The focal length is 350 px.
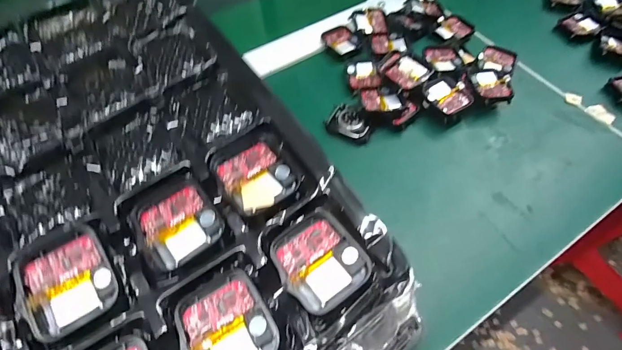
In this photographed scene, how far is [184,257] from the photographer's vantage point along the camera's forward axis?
16.9 centimetres

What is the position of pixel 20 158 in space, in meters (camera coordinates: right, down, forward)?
(-0.164, -0.010, 0.200)

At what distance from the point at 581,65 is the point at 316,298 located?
0.401 m

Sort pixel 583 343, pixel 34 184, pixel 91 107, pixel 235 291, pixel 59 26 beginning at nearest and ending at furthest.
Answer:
pixel 235 291 < pixel 34 184 < pixel 91 107 < pixel 59 26 < pixel 583 343

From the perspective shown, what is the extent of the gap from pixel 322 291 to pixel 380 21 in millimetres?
350

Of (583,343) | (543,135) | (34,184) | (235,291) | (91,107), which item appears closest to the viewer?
(235,291)

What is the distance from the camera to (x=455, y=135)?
335 mm

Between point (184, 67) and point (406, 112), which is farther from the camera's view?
point (406, 112)

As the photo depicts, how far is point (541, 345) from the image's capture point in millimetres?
902

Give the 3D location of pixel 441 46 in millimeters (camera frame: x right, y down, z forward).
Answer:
(138, -136, 373)

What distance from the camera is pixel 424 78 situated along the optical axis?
0.331 metres

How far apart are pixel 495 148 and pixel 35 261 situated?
345 millimetres

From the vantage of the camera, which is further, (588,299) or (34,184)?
(588,299)

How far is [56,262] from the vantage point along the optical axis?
0.534 ft

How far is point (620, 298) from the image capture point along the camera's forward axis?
88.4 centimetres

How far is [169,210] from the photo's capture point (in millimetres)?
182

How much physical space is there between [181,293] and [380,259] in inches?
3.63

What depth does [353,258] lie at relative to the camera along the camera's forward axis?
0.168 meters

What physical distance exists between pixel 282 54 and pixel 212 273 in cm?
29.6

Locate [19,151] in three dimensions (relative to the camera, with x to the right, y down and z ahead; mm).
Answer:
(-167, -14, 203)

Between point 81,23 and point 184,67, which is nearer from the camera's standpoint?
point 184,67

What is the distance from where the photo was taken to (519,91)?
1.172 ft
